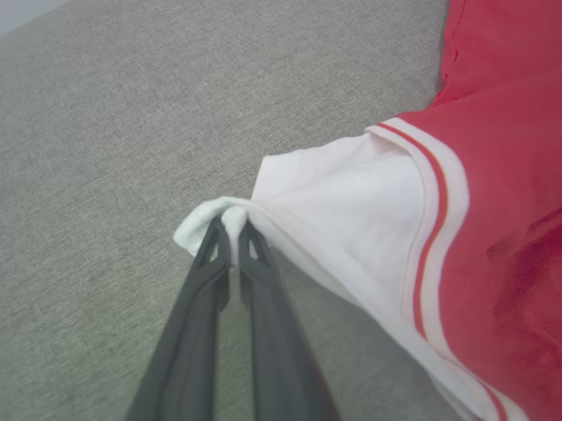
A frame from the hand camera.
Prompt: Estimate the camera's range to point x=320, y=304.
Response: Somewhere near 13.1cm.

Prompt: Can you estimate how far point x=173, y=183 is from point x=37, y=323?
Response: Around 9.3cm.

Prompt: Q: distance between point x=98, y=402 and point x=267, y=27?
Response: Straight line: 23.9cm.

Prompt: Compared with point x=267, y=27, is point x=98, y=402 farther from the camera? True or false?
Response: False

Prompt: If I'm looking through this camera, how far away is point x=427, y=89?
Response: Its depth is about 17.2cm.

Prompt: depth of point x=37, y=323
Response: It's roughly 12.3cm from the lens.

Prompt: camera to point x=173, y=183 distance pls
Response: Approximately 15.0cm.

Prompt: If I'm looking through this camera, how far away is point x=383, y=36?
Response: Close to 18.9cm.

